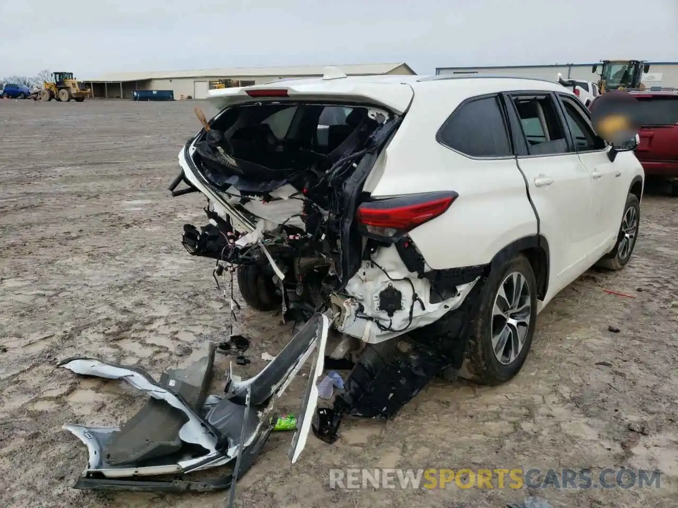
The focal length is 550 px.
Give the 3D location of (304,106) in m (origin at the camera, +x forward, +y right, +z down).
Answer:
(3.63, -0.23, -0.98)

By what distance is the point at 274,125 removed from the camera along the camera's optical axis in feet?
12.9

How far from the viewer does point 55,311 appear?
4691 mm

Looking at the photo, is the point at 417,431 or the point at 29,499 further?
the point at 417,431

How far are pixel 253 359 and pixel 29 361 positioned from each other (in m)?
1.57

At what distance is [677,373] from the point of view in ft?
12.1

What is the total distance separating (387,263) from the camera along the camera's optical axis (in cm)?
279

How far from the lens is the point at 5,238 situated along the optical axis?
22.3 ft

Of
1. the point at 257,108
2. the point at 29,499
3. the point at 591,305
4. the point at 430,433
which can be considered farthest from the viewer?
the point at 591,305

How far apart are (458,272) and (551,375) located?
4.30 feet

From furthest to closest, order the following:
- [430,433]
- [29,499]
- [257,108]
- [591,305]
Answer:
[591,305], [257,108], [430,433], [29,499]

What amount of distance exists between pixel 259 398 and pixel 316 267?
2.91 feet

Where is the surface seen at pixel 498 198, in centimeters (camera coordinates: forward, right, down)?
(319, 93, -32)

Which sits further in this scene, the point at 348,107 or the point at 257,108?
the point at 257,108

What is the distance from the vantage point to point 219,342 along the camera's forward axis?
165 inches

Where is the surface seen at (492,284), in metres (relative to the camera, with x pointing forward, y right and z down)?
(3.15, 0.88, 0.17)

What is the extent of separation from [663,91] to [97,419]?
33.1 ft

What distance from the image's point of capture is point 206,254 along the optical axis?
151 inches

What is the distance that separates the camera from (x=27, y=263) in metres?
5.89

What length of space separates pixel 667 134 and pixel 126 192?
914 centimetres

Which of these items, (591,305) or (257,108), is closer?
(257,108)

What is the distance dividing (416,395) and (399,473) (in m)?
0.60

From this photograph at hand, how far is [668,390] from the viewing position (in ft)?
11.5
